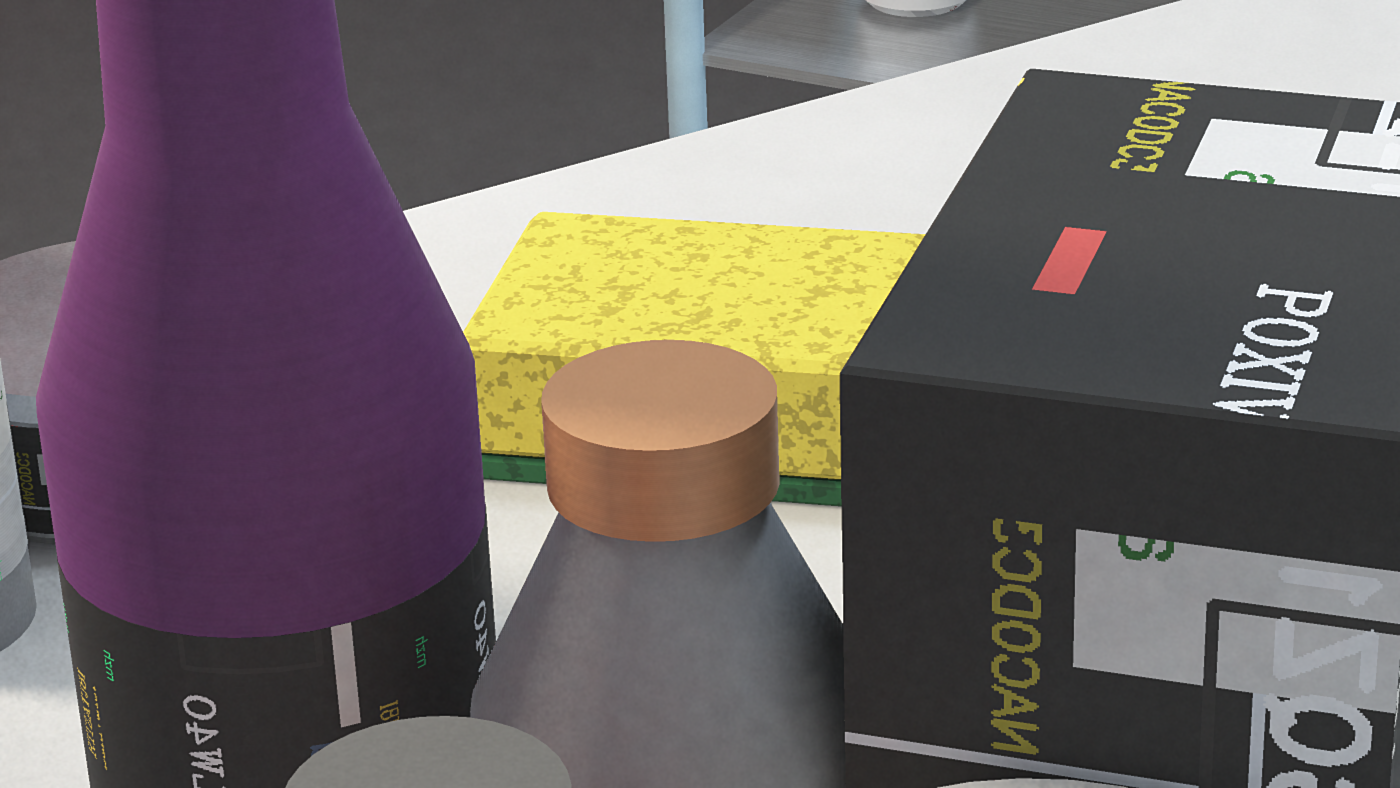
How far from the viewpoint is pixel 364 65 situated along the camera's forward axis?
3.040 metres

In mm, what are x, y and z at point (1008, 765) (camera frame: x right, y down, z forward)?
(38, 46, 413)

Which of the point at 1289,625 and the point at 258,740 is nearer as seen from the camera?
the point at 1289,625

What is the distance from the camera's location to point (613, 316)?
70.1 cm

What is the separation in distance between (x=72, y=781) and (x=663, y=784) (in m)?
0.227

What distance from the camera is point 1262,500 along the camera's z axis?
0.384 m

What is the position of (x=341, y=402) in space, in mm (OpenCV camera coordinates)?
(-47, 1, 430)

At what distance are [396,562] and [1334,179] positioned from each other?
0.134 m

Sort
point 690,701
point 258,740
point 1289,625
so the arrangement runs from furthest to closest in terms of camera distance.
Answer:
point 258,740
point 690,701
point 1289,625

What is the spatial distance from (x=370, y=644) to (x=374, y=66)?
262.7 centimetres

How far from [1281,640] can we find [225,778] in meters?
0.147

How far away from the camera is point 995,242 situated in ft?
1.389

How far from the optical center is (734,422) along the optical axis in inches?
16.25

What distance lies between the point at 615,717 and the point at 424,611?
0.138 feet

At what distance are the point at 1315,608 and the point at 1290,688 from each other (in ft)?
0.039

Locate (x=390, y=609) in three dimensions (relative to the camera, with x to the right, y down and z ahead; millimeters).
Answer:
(-42, 29, 444)

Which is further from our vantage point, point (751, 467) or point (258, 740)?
point (258, 740)

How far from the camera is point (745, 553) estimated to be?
0.420m

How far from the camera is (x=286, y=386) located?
42.7cm

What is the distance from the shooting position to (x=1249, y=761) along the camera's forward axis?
0.401m

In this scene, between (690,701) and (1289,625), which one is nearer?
(1289,625)

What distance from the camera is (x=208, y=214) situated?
1.387 ft

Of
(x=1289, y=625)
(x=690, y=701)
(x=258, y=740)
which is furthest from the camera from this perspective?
(x=258, y=740)
